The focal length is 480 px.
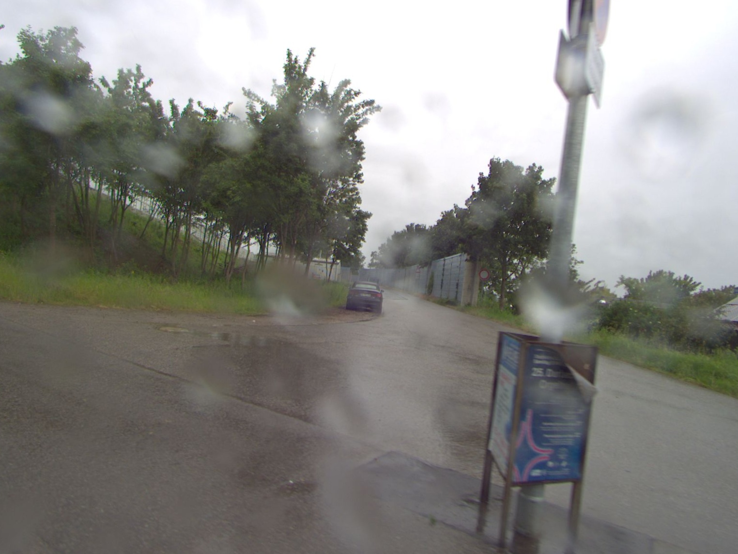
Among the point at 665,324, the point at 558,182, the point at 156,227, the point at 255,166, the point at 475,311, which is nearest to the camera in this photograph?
the point at 558,182

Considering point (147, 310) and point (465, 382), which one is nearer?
point (465, 382)

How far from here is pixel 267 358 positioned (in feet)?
27.1

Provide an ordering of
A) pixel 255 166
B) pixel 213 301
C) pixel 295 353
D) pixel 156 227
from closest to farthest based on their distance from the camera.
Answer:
pixel 295 353 → pixel 213 301 → pixel 255 166 → pixel 156 227

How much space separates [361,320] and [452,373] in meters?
9.21

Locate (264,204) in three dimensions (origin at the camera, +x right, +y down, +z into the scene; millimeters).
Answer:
(-4461, -2995, 20463)

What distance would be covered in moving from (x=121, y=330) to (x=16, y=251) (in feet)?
67.4

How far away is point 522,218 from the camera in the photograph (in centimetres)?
3077

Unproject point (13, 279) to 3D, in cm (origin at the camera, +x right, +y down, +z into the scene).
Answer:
(-948, 8, 1261)

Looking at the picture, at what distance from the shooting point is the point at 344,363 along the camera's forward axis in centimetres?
868

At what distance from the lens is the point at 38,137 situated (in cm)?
1895

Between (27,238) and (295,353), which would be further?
(27,238)

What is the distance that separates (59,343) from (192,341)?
224 centimetres

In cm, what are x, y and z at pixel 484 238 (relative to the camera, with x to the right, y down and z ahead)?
(753, -238, 3132)

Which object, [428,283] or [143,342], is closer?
[143,342]

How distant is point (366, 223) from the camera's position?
109ft

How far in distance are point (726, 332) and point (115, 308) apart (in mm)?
25269

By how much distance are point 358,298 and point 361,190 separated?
11.7 metres

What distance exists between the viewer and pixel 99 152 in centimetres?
2019

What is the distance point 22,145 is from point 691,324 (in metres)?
30.4

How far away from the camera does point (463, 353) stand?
39.8 ft

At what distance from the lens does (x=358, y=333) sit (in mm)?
13604

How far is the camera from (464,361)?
1068cm
